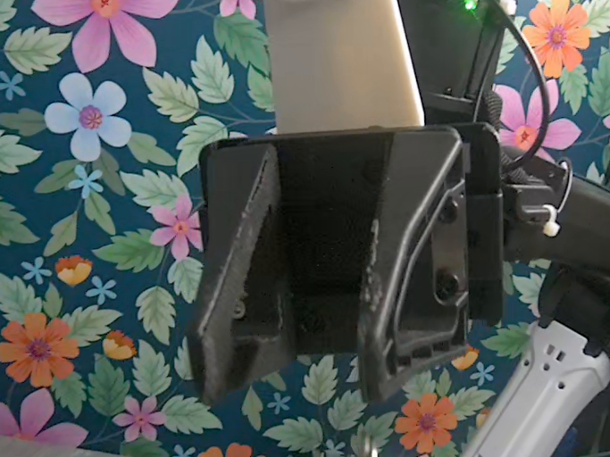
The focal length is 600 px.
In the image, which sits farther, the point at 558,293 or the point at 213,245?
the point at 558,293

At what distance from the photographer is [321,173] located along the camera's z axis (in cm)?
19.6

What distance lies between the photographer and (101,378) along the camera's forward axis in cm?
76.4

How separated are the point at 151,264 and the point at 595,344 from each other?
0.496 meters

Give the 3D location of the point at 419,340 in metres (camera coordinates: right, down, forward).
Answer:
(0.032, 0.029, 0.162)

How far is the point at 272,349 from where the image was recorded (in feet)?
0.591

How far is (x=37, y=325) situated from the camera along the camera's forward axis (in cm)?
74.1

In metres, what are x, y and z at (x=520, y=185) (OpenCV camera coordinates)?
(0.112, -0.021, 0.299)

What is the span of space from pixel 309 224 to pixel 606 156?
2.193ft

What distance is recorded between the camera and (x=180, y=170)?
0.707 m

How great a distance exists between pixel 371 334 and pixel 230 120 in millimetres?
581

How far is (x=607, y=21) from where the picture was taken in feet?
2.277

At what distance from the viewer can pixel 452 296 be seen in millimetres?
175

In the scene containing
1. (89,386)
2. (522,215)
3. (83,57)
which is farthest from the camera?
(89,386)

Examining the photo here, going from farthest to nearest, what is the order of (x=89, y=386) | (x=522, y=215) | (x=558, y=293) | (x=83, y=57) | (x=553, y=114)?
(x=89, y=386)
(x=553, y=114)
(x=83, y=57)
(x=558, y=293)
(x=522, y=215)

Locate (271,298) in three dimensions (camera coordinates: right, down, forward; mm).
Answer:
(-9, 19, 178)

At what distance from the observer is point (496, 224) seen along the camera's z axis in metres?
0.202

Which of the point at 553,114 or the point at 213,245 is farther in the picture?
the point at 553,114

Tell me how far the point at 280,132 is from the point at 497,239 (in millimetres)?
82

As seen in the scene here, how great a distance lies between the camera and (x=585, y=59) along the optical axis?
703 millimetres

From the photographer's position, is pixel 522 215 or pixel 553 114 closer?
pixel 522 215

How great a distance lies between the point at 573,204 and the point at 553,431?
195 mm

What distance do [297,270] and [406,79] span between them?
7.2 centimetres
